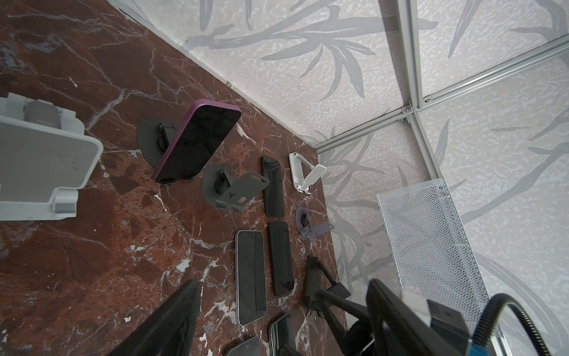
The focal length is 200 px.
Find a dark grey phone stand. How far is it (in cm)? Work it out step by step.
Location: (228, 193)
Opposite edges: (202, 183), (256, 194)
Size in the image = sqrt((256 - 202)^2 + (194 - 183)^2) = 55 px
Physical size ≈ 10.0 cm
Depth = focal length * physical size / size in the image = 200 * 10.0 / 55 = 36.4 cm
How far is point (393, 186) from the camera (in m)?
0.709
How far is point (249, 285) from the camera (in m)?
0.368
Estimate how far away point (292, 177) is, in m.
0.611
